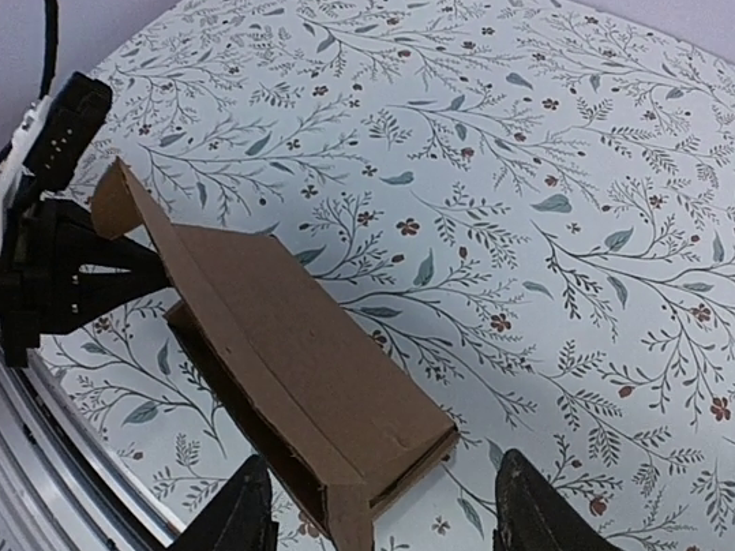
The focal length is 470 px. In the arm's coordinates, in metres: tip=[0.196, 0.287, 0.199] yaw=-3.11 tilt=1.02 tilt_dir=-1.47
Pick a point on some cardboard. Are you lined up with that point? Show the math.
Cardboard: at (345, 428)
Where the gripper would land if lowered straight down: (419, 495)
Offset right in the picture ~ -0.026 m
Offset up in the picture ~ 0.028 m
Picture right, in the arm's axes = (cos(yaw), sin(yaw)) = (cos(-3.11), sin(-3.11)) = (-1.000, -0.032)
Picture up, in the arm's axes = (-sin(yaw), cos(yaw)) = (0.032, -1.000)
Move = offset right * picture right + offset up * picture up = -0.026 * (-1.000, -0.032) + 0.028 * (0.032, -1.000) = (0.027, -0.027) m
Goal = tip + move = (0.196, 0.287) + (0.027, -0.027) = (0.223, 0.260) m
Length of the move = sqrt(0.027**2 + (-0.027)**2) = 0.038 m
Lined up (within 0.02 m)? 0.038 >= 0.02, so no
